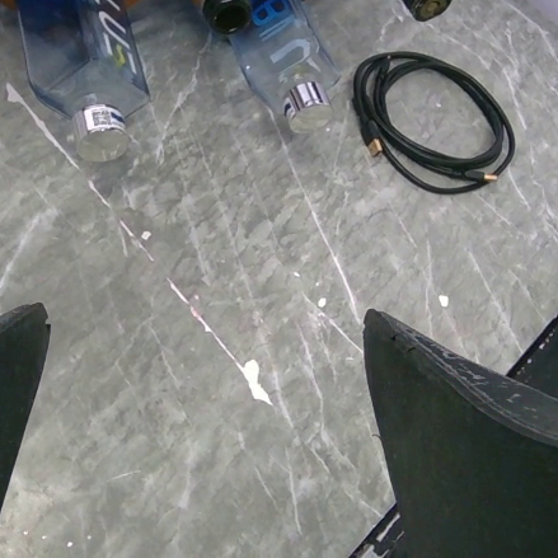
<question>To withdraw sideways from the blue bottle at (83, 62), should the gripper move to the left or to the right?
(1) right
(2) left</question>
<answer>(1)</answer>
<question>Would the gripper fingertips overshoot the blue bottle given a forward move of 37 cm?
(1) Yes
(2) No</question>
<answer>(1)</answer>
